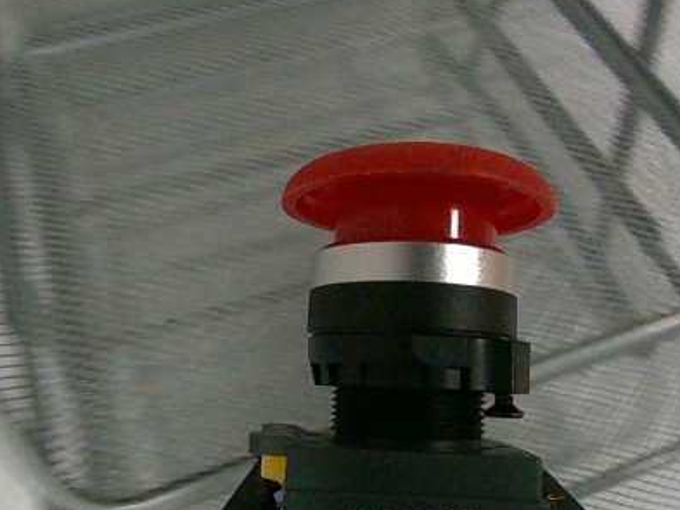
(1) Estimate the distance from the camera to the point at (256, 500).
A) 50mm B) 82mm
Solution: B
(2) Can you tell how far the button at (414, 206) is from the camera?
A) 134mm B) 208mm C) 86mm
Solution: C
(3) How far does the camera sit from the point at (417, 282)?
A) 21mm B) 83mm C) 164mm D) 42mm
Solution: B
(4) Estimate how far from the lens the point at (381, 180) is.
A) 51mm B) 84mm
Solution: B
(5) How long would a straight line from the point at (362, 315) to the button at (414, 206) be?
Solution: 15mm
(6) The point at (327, 159) to the point at (417, 282), how far?
A) 19mm B) 9mm
Solution: A
